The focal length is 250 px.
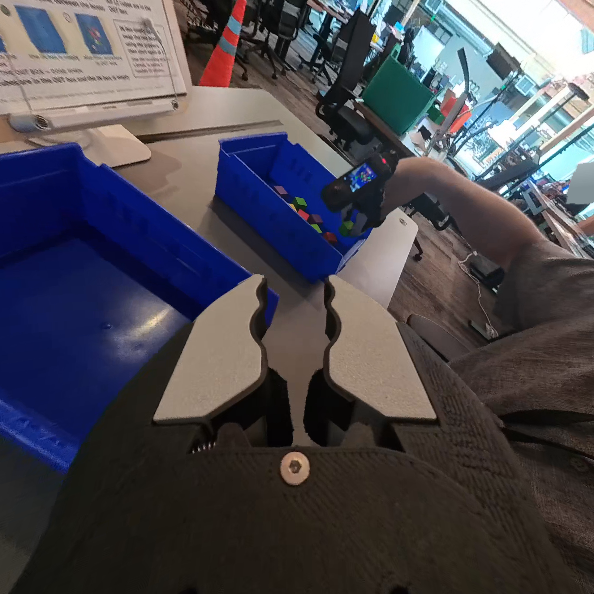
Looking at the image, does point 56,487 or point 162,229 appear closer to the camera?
point 56,487

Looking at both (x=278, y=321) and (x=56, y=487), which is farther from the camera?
(x=278, y=321)

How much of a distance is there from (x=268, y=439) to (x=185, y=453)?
0.894 ft

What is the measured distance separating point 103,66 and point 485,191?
1.873 feet

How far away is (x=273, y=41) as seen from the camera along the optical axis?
150.30 inches

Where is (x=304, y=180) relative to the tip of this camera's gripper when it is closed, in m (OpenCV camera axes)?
(0.018, -0.262, 0.437)

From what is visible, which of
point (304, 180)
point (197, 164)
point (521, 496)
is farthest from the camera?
point (304, 180)

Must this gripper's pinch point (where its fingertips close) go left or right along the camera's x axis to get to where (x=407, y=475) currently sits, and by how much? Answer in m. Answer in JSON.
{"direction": "right", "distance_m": 0.022}

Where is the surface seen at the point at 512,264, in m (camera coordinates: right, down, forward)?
(0.374, -0.056, 0.432)

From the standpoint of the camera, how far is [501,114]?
449.6cm

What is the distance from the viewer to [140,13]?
32.9 cm

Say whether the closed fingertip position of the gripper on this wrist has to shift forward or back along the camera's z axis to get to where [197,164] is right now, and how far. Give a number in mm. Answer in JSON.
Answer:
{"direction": "forward", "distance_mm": 368}

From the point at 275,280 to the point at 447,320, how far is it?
83.94 inches

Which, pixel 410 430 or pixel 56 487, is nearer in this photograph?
pixel 410 430

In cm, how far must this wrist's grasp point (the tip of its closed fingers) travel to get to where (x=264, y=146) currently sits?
49.1

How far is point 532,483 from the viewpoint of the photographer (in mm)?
234

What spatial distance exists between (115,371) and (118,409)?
254mm

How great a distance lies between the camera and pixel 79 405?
0.784ft

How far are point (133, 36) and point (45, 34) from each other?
0.372 ft

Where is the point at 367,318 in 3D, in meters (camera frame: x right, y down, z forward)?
(0.027, 0.008, 0.095)

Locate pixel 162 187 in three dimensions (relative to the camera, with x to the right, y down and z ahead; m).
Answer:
(-0.234, -0.192, 0.436)

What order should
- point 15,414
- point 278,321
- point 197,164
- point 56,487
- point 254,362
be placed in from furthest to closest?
point 197,164 > point 278,321 > point 56,487 > point 15,414 > point 254,362

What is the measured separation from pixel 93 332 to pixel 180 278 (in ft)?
0.362

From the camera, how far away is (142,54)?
34.2cm

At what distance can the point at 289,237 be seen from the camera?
0.442 m

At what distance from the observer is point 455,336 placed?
6.712ft

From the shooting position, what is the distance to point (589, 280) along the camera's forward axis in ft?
1.134
